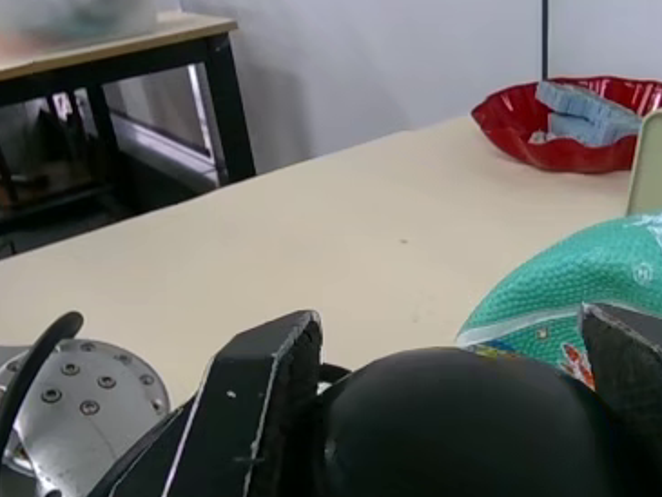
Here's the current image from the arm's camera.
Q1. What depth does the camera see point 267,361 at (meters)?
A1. 0.07 m

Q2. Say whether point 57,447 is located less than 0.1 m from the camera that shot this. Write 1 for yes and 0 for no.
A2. 0

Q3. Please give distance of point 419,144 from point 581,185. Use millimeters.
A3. 218 mm

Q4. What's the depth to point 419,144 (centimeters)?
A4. 81 cm

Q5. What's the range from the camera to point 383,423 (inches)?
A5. 3 in

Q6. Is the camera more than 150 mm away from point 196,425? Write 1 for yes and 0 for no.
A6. 0

